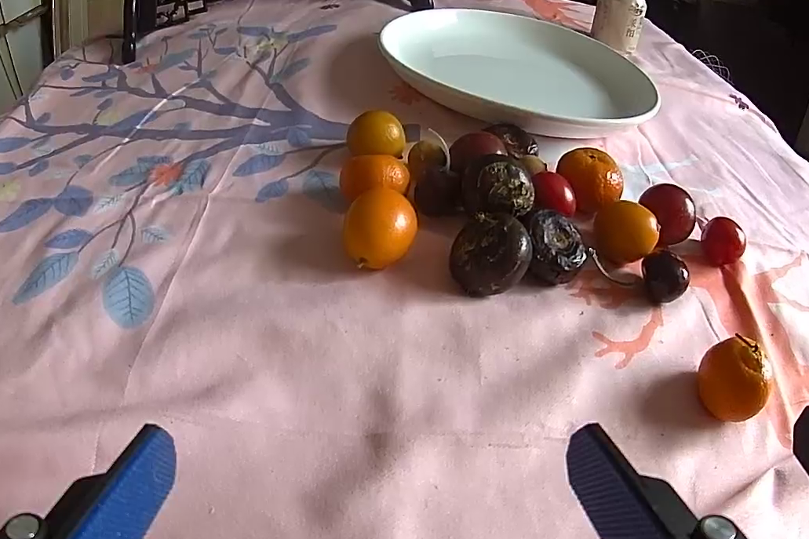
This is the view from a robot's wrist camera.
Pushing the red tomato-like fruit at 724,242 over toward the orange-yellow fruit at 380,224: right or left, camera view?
left
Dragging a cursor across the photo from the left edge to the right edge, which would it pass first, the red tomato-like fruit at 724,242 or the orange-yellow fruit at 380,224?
the orange-yellow fruit
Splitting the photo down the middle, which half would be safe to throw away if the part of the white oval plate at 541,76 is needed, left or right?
left
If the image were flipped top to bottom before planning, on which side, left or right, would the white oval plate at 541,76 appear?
right
